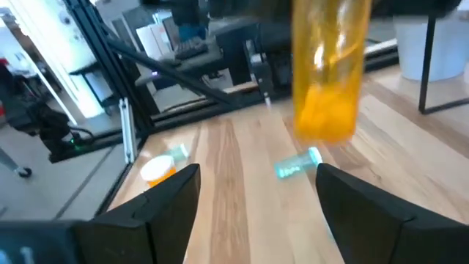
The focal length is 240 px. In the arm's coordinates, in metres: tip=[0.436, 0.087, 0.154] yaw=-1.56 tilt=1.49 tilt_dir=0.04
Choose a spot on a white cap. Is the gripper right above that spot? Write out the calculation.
White cap: at (155, 169)
Where the gripper would land: below the picture
Error right in the picture ≈ -0.154 m
Error up in the picture ≈ 0.180 m
Picture right, in the arm's axes = (cos(yaw), sin(yaw)) = (cos(-1.56), sin(-1.56)) = (0.011, -1.000)
Picture up, in the arm's axes = (-sin(yaw), cos(yaw)) = (1.000, 0.011)
Move = error right × picture right + error up × picture up = -0.154 × (0.011, -1.000) + 0.180 × (1.000, 0.011) = (0.178, 0.156) m
Target = tip + move = (0.436, 0.087) + (0.178, 0.156) = (0.614, 0.243) m
Distance to move = √(0.178² + 0.156²) = 0.237 m
Lined up (within 0.02 m)? 0.237 ≥ 0.02, so no
